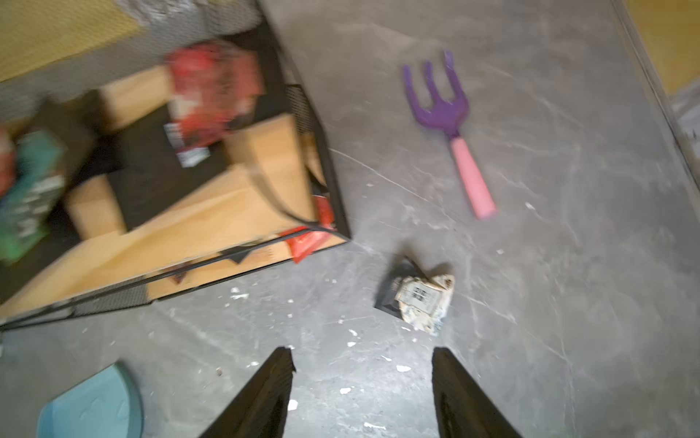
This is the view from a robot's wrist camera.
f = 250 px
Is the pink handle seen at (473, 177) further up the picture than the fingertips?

yes

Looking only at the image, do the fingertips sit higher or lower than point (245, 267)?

lower

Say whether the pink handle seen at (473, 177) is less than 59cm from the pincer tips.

yes

